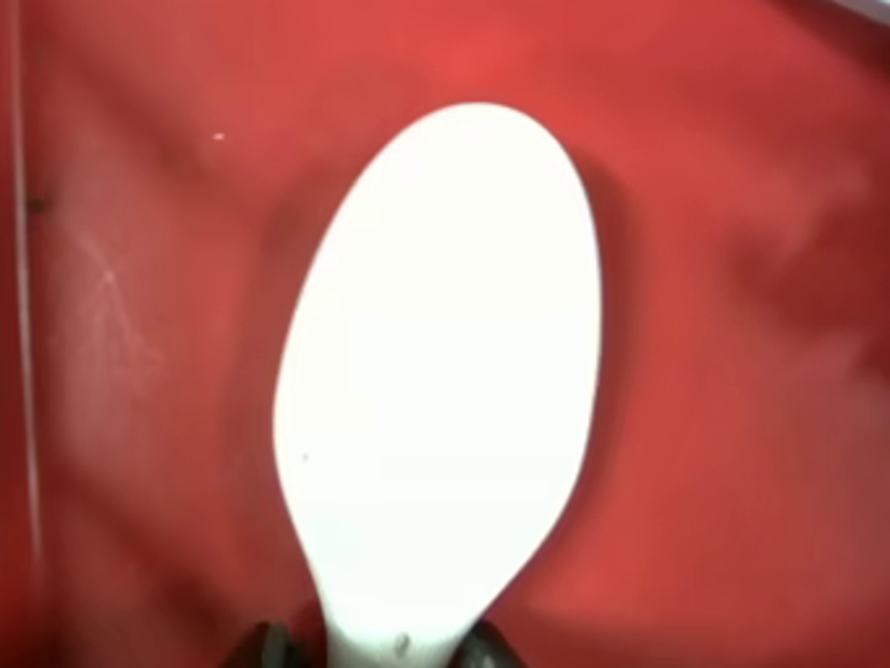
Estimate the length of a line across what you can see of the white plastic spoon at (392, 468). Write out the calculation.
True span ≈ 3.1 cm
Edges: (275, 452), (568, 494)
Span in pixels = √((568 - 275)² + (494 - 452)²) = 296 px
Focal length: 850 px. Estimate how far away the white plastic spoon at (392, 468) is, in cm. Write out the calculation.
Distance from the camera = focal length × true span / span in pixels = 850 × 3.1 / 296 = 8.9 cm
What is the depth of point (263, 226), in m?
0.097
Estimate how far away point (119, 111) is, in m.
0.098
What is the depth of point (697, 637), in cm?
9.5
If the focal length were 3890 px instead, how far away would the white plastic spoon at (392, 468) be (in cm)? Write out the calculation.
Distance from the camera = focal length × true span / span in pixels = 3890 × 3.1 / 296 = 40.7 cm
